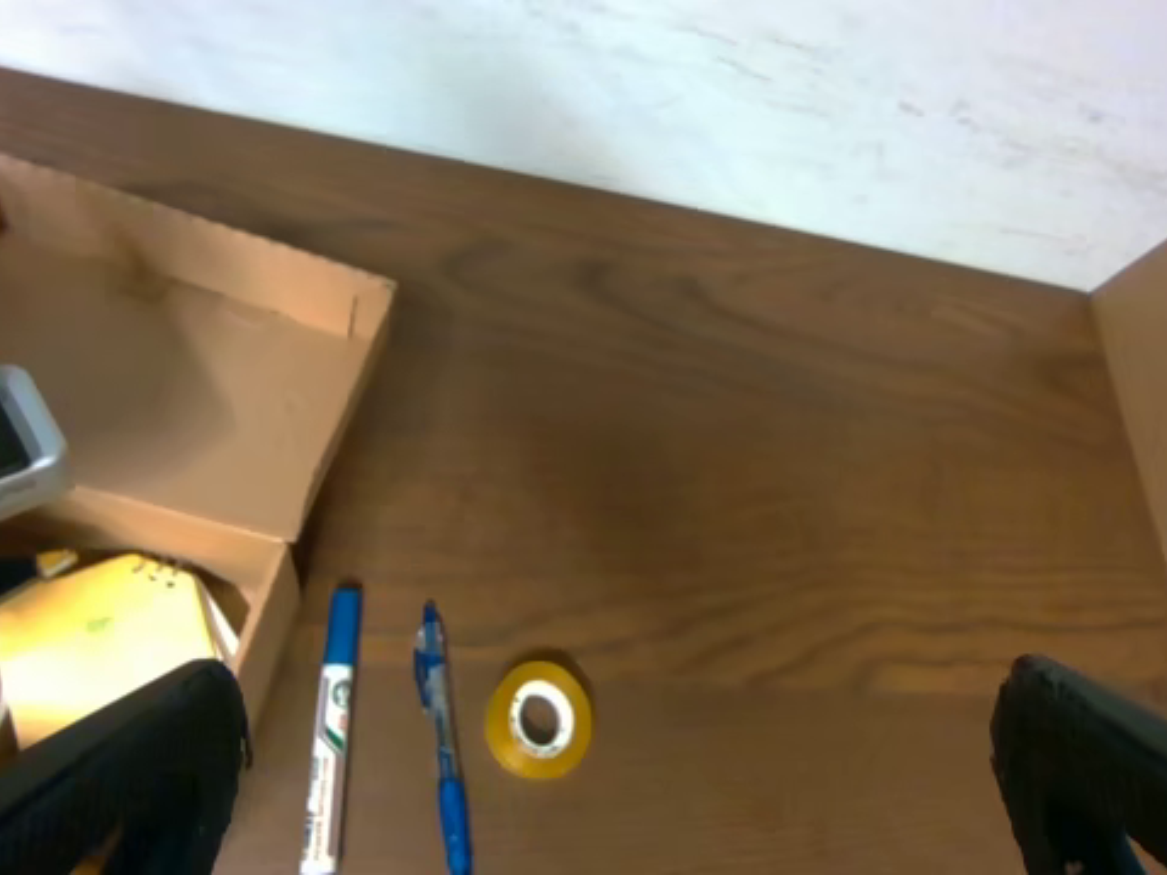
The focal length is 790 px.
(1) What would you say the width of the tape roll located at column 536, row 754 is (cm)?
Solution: 5.4 centimeters
